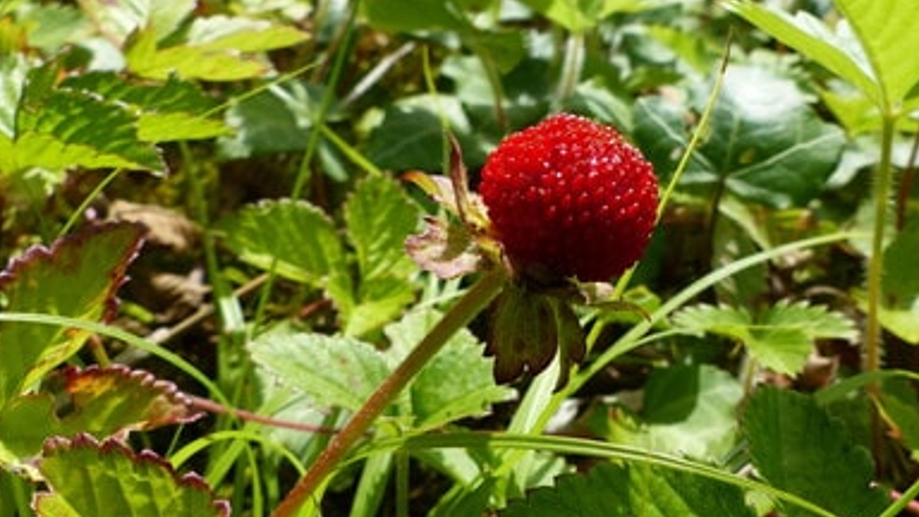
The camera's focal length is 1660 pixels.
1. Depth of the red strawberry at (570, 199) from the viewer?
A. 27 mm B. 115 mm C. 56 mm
B
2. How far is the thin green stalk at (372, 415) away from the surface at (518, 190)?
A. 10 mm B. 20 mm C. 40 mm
B
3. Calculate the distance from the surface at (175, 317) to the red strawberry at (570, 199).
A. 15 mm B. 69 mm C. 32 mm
B
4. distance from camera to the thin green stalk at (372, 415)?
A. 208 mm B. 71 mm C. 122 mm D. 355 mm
C
